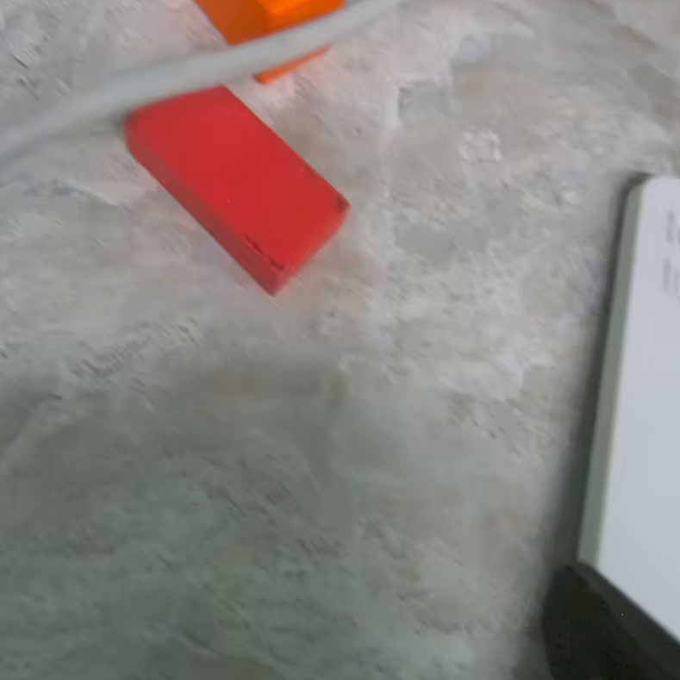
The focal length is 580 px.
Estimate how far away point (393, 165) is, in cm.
17.9
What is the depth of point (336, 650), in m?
0.132
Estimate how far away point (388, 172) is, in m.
0.178
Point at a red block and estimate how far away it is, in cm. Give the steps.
Position in the image: (214, 155)
Endpoints: (163, 102), (314, 253)
Size in the image = sqrt((314 - 163)^2 + (253 - 102)^2) = 214 px
Real size ≈ 6.0 cm
Distance from the camera = focal length * real size / size in the image = 580 * 6.0 / 214 = 16.3 cm
